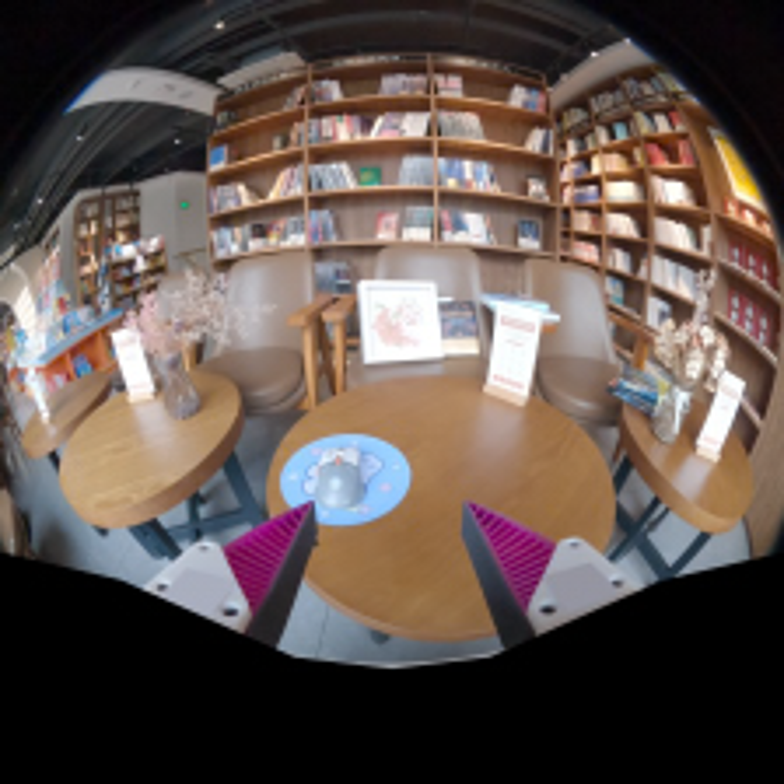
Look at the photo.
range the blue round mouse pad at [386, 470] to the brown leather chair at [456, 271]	968mm
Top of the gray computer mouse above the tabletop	46mm
